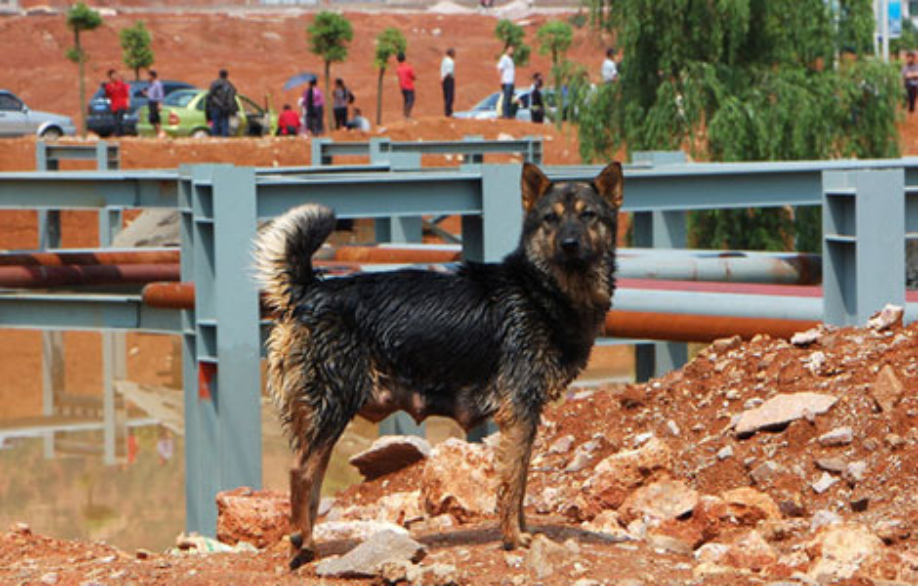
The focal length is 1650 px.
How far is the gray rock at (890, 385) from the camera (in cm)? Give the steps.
Edge pixels: (897, 375), (876, 403)
Actual size: about 15.7 cm
Size in the image = sqrt((897 - 876)^2 + (403 - 375)^2) = 35 px
Depth = focal length * actual size / size in the image = 1650 * 15.7 / 35 = 740.1 cm
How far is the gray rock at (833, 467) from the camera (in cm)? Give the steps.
Edge pixels: (815, 462), (847, 467)
Actual size: about 13.7 cm
Size in the image = sqrt((847 - 815)^2 + (467 - 462)^2) = 32 px
Depth = focal length * actual size / size in the image = 1650 * 13.7 / 32 = 706.4 cm
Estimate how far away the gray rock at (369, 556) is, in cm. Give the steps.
Edge pixels: (317, 575), (416, 540)
Actual size: about 35.0 cm
Size in the image = sqrt((416 - 317)^2 + (575 - 540)^2) = 105 px
Depth = focal length * actual size / size in the image = 1650 * 35.0 / 105 = 550.0 cm
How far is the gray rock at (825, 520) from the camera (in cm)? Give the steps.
Edge pixels: (810, 524), (843, 518)
Actual size: about 13.1 cm
Size in the image = sqrt((843 - 810)^2 + (524 - 518)^2) = 34 px
Depth = focal length * actual size / size in the image = 1650 * 13.1 / 34 = 635.7 cm
